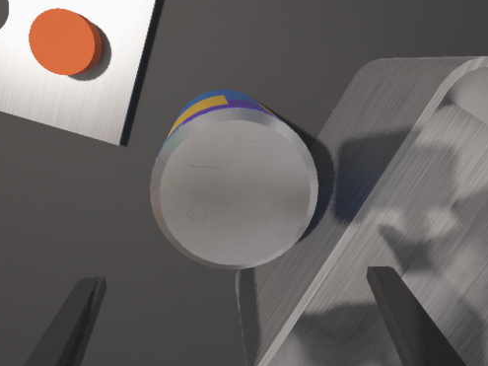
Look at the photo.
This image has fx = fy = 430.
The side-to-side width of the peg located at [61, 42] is 3.5cm.
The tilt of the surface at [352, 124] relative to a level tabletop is 90°.
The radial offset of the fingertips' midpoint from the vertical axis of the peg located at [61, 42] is 11.7cm.
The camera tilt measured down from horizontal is 74°.
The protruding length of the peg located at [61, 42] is 1.7cm.
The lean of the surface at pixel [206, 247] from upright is 90°.
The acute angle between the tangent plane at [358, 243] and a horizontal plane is 0°.
